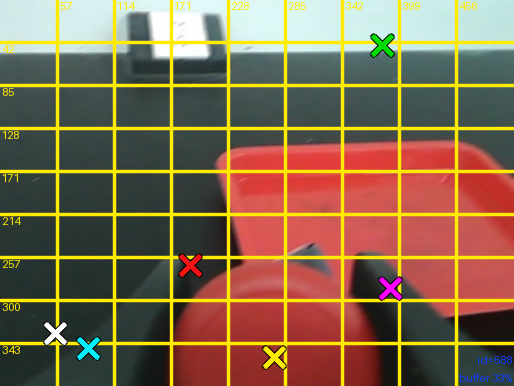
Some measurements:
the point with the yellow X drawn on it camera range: 8.5 centimetres
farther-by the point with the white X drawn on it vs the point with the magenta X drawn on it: 32.8 centimetres
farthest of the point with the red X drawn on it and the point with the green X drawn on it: the point with the green X drawn on it
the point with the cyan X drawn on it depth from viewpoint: 8.4 centimetres
